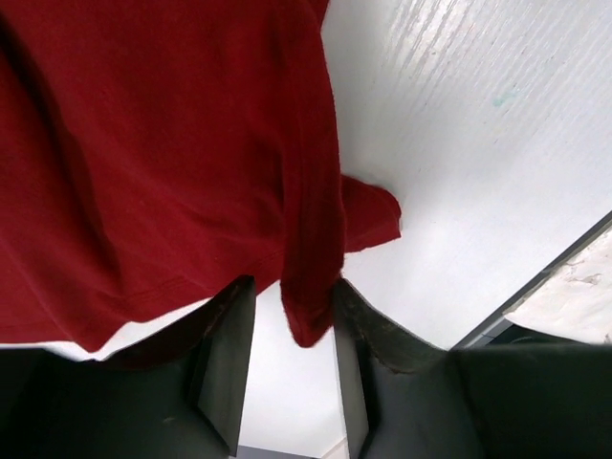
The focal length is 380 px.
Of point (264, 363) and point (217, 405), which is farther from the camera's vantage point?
point (264, 363)

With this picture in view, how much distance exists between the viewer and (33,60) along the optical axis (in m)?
0.12

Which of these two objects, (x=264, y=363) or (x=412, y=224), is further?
(x=264, y=363)

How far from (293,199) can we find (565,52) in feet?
0.33

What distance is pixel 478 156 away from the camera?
14.7 cm

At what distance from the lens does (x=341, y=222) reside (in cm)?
13.7

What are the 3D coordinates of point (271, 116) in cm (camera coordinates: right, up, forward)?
(-1.3, 4.2, 13.3)

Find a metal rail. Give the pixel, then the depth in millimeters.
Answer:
[527, 286], 203 millimeters

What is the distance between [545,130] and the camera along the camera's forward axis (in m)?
0.14

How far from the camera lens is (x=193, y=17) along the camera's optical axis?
11.1cm

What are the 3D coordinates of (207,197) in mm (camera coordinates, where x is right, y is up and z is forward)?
(-42, 16, 157)

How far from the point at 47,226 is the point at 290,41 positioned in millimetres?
131

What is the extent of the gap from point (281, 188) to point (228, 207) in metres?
0.03

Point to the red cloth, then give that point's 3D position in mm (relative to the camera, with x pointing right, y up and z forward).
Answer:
(306, 287), at (-1, -20, 140)

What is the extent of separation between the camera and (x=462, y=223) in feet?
0.57

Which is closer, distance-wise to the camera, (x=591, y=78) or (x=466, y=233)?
(x=591, y=78)

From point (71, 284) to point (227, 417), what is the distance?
15.6 centimetres

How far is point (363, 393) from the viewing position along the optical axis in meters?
0.05

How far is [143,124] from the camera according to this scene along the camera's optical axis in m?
0.14
